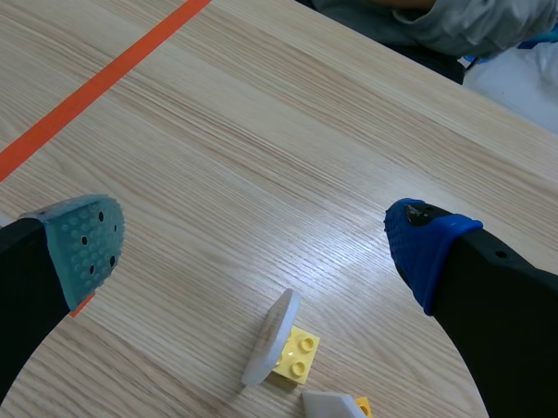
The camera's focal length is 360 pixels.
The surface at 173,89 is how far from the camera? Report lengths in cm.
34.3 cm
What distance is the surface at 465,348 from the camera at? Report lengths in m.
0.089 m
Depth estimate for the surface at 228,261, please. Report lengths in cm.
28.2 cm
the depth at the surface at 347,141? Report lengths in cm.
35.0 cm
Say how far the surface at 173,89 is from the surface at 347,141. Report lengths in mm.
174 mm
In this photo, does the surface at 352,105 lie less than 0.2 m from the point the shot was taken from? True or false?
false
